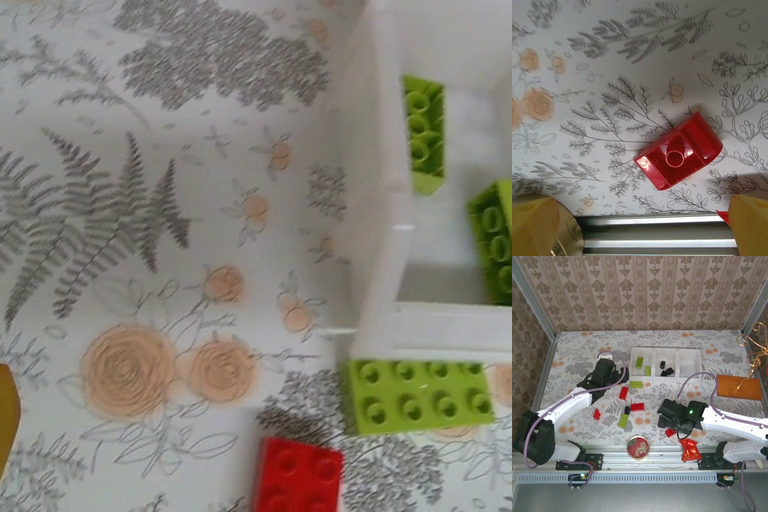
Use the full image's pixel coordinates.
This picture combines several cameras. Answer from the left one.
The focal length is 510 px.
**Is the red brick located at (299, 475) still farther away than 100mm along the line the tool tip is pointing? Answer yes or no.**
No

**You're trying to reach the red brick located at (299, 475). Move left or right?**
right

